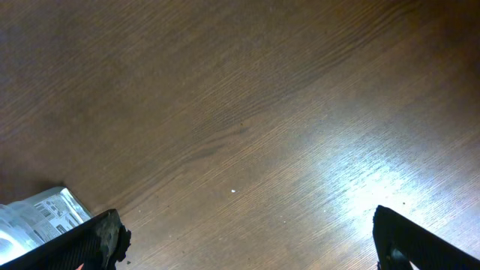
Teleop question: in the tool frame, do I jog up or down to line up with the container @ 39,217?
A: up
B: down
B: down
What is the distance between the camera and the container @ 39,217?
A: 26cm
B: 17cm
A: 26cm
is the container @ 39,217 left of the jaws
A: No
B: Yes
B: Yes
